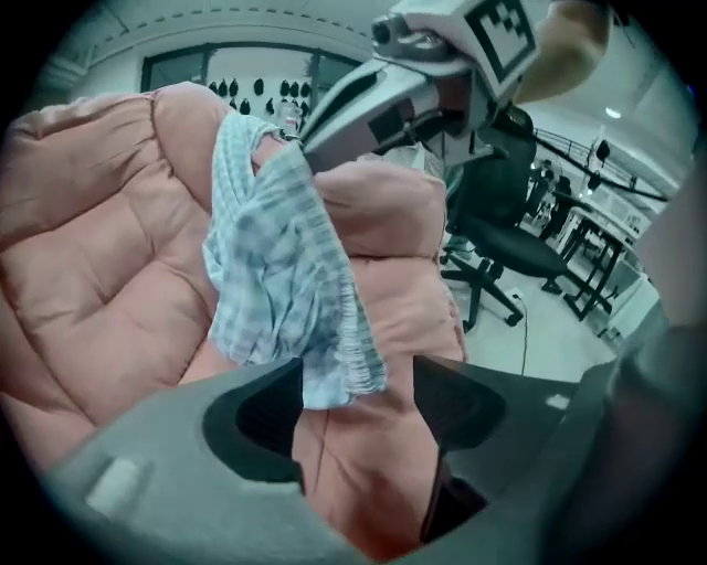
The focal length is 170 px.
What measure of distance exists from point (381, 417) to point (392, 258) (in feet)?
0.763

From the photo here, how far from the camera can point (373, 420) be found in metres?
0.142

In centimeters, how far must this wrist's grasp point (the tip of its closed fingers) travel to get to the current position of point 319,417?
11.6

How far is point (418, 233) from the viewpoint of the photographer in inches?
10.93

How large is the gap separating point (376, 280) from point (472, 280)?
2.613 feet

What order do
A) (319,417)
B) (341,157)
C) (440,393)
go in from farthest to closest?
(319,417)
(341,157)
(440,393)

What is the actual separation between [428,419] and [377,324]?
15.9 cm

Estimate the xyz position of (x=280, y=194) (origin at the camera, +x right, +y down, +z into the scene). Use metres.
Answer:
(-0.051, -0.054, 0.099)

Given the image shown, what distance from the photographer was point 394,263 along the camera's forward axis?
280 millimetres

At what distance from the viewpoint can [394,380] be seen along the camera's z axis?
0.589ft

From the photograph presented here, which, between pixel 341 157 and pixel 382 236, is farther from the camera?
pixel 382 236

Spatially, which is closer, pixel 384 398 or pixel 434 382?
pixel 434 382

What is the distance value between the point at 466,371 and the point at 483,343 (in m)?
0.892

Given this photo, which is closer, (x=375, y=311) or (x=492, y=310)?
(x=375, y=311)

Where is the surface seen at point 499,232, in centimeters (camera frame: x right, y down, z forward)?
(62.2, -19.0, 58.3)

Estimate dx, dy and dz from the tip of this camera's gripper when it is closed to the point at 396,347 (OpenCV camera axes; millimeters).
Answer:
(45, 43, 101)

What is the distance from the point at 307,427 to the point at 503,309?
1.140 metres

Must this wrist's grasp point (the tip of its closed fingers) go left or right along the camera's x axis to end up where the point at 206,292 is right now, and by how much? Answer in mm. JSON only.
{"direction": "left", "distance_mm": 242}

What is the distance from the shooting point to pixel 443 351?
0.211 metres

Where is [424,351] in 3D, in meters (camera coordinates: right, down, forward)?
(0.094, 0.105, 0.210)

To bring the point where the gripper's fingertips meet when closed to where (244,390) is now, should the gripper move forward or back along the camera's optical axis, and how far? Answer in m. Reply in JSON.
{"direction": "back", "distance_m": 0.064}

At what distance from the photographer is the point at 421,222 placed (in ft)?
0.888

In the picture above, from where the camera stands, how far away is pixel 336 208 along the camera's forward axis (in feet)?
0.826

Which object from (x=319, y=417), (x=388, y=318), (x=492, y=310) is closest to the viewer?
(x=319, y=417)

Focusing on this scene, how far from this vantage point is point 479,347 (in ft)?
2.163

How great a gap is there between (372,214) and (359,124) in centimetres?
17.5

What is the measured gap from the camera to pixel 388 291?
0.252 meters
